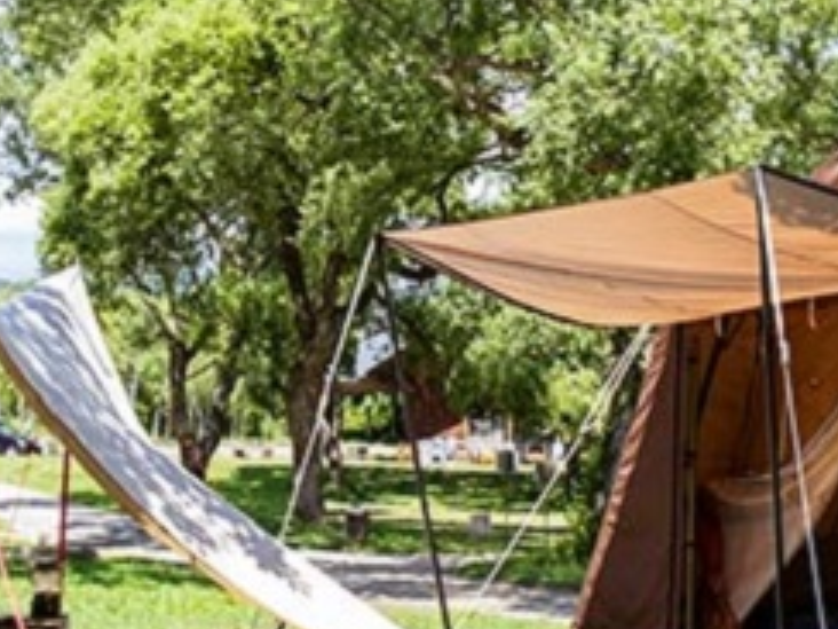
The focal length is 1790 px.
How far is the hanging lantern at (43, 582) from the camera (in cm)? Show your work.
Endpoints: (47, 553), (44, 621)
True span ~ 26.9 cm
Span in the image = sqrt((47 - 44)**2 + (621 - 553)**2) = 68 px
Distance = focal length * true span / span in the image = 1790 * 26.9 / 68 = 708.1 cm
